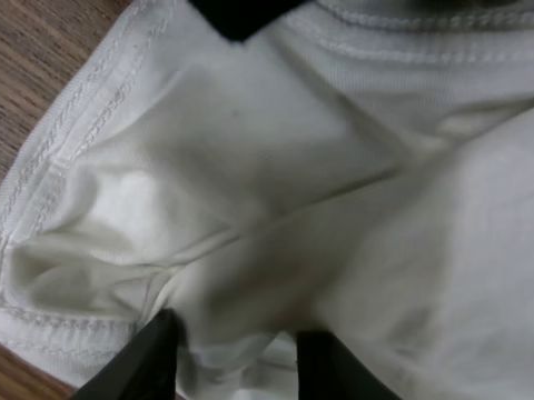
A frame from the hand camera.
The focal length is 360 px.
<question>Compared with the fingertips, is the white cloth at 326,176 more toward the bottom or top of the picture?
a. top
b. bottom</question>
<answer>a.</answer>
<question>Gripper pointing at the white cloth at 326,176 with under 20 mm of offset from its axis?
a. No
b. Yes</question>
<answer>a.</answer>
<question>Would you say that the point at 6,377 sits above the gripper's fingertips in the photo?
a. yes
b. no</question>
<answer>b.</answer>
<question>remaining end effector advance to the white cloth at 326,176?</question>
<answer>0.8 cm.</answer>
